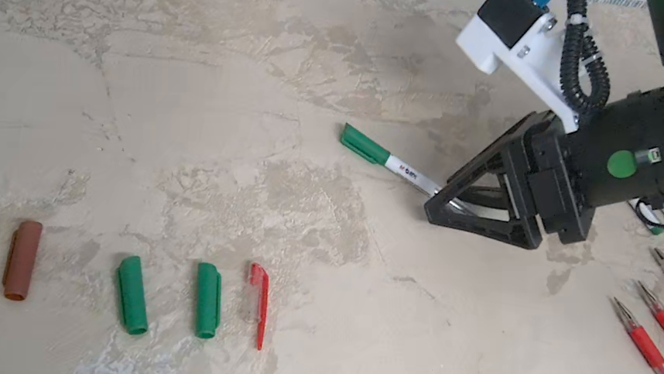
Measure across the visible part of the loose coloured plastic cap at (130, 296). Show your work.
Actual span ≈ 4.3 cm
Edge pixels: (126, 257), (135, 335)
Span in pixels = sqrt((135 - 126)^2 + (335 - 257)^2) = 79 px
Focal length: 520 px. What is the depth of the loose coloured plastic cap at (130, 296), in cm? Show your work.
Distance = focal length * actual span / span in pixels = 520 * 4.3 / 79 = 28.3 cm
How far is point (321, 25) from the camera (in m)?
0.47
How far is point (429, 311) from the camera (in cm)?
36.1
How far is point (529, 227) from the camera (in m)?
0.33
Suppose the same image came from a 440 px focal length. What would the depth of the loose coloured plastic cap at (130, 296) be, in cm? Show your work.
Distance = focal length * actual span / span in pixels = 440 * 4.3 / 79 = 23.9 cm
